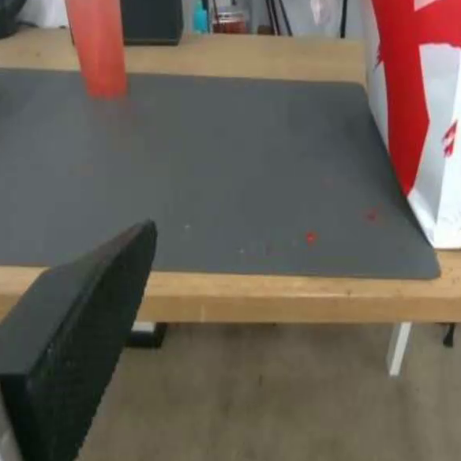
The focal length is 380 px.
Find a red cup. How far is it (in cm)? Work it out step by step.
Location: (102, 43)
Edge pixels: (70, 24), (121, 20)
Size in pixels = √((121 − 70)² + (24 − 20)²) = 51 px
Actual size ≈ 6.4 cm
Distance from the camera = focal length × actual size ÷ size in pixels = 380 × 6.4 ÷ 51 = 47.7 cm
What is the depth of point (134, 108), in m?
0.53
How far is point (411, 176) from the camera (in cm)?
34.0
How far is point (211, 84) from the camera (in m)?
0.61
